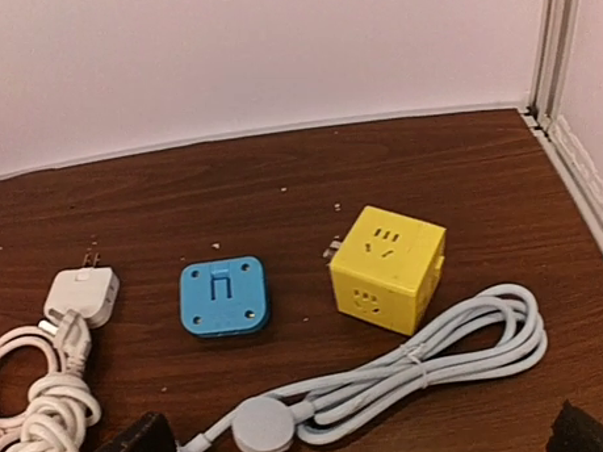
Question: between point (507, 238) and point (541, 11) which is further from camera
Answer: point (541, 11)

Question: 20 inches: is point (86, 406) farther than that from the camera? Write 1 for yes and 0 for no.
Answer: 0

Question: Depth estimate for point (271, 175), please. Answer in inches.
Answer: 17.5

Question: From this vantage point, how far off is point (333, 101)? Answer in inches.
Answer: 19.6

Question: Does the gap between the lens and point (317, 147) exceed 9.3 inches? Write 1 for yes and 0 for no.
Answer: 1

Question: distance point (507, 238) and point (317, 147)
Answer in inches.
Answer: 8.5

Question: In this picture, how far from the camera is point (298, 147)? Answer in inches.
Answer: 18.5

